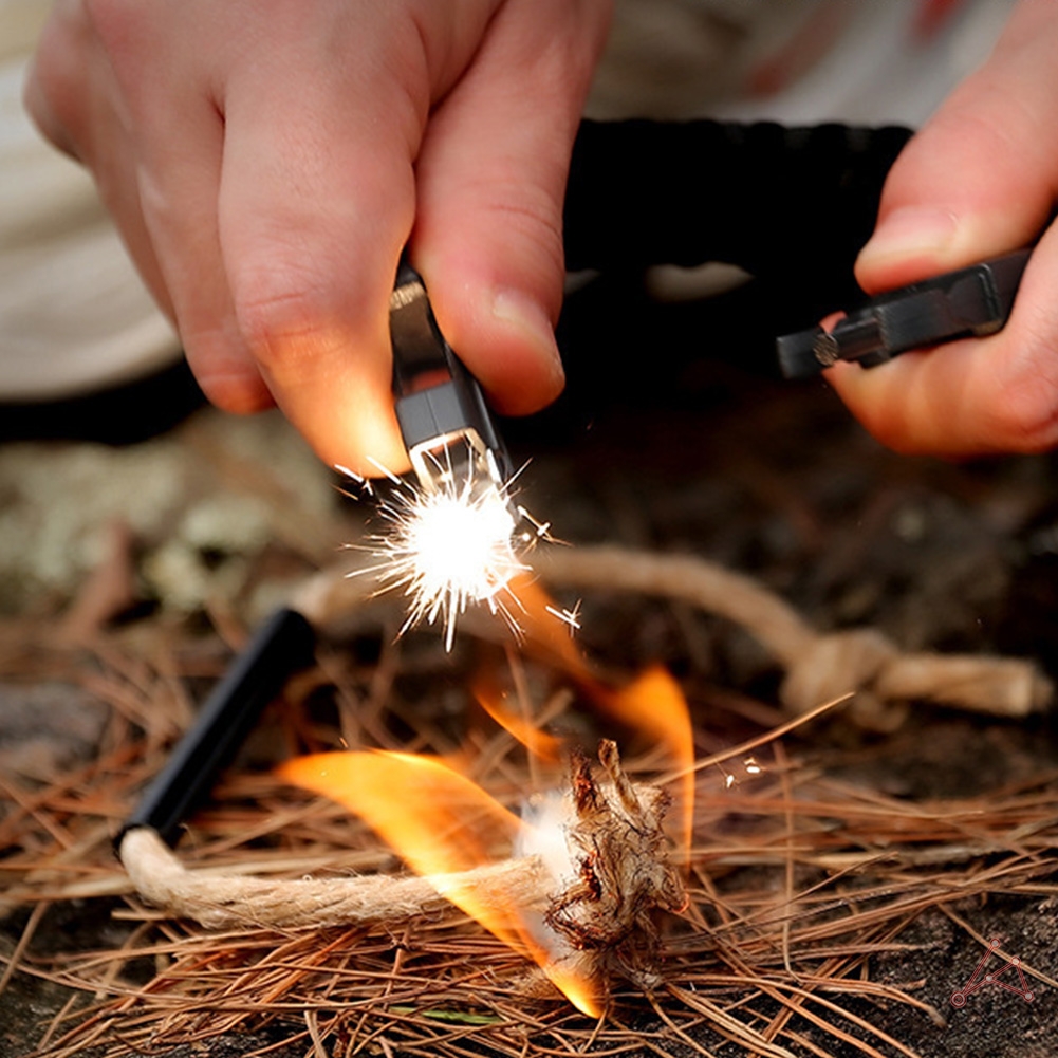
Is the black plastic buckle at [911, 317] further away from the camera than the surface at [834, 91]? Yes or no?
Answer:
No
Which one is more in the foreground, the surface at [748, 51] or the surface at [379, 476]?
Answer:
Weighing the surface at [748, 51] against the surface at [379, 476] for camera distance, the nearer is the surface at [379, 476].
Could you tell me how far apart the black plastic buckle at [911, 317] and the surface at [379, 476] really are?
Answer:
The 3D distance between the black plastic buckle at [911, 317] and the surface at [379, 476] comes to 0.087 m.
Under 0.6 m from the camera, the black fire starter rod at [222, 724]? Yes or no?
Answer:
Yes
Straight-line distance, the black fire starter rod at [222, 724] to the surface at [721, 652]?
Answer:
As the crow flies, the black fire starter rod at [222, 724] to the surface at [721, 652] is 0.108 m.
Report the depth value at the surface at [721, 652].
Answer:
The z-distance from the camera to the surface at [721, 652] is 0.343 m.
